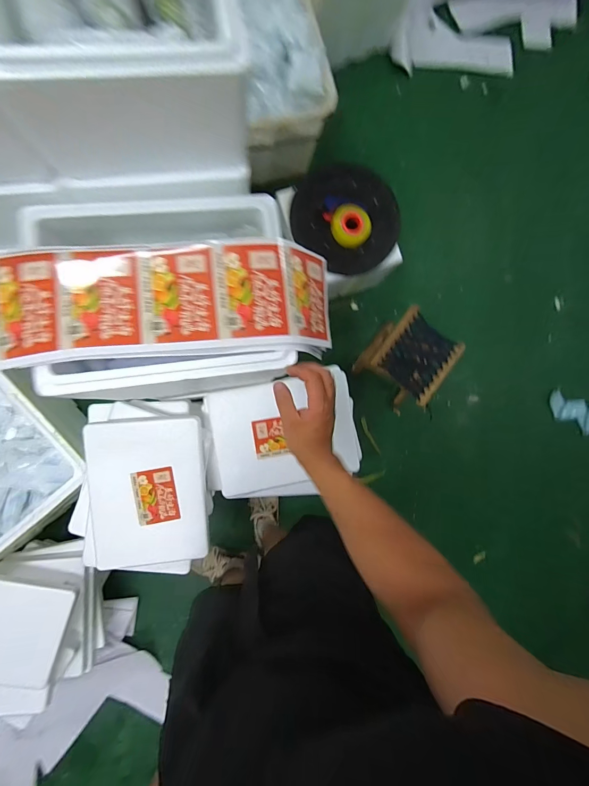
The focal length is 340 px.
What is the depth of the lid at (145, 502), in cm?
81.6
